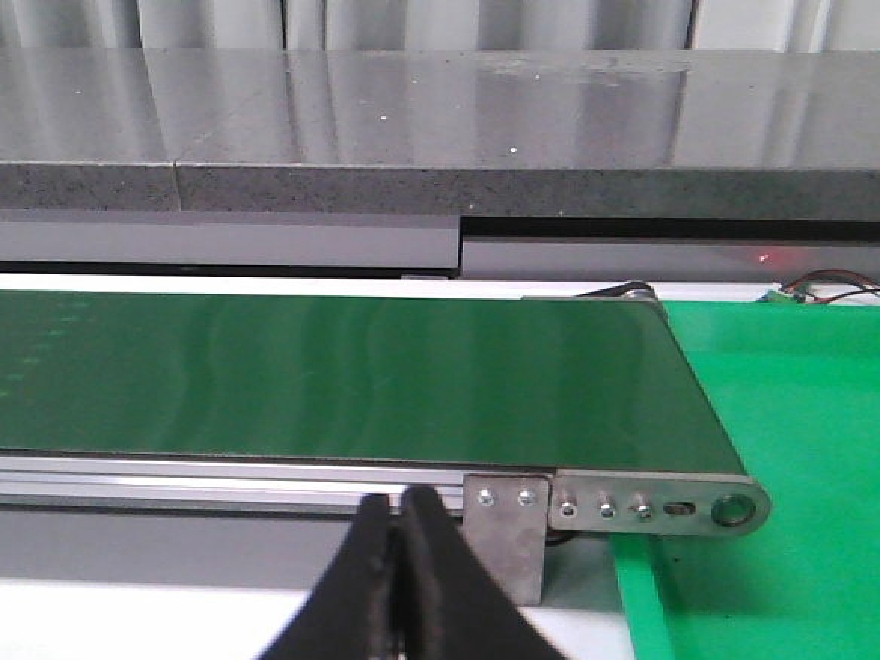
the green tray at <775, 454> left-right relation to gripper: Right.
forward TCP travel left to the belt at <294, 378>: 0.227 m.
remaining stroke from fingertips to the green tray at <775, 454>: 0.265 m.
the belt at <294, 378> left or right of hand: Left.
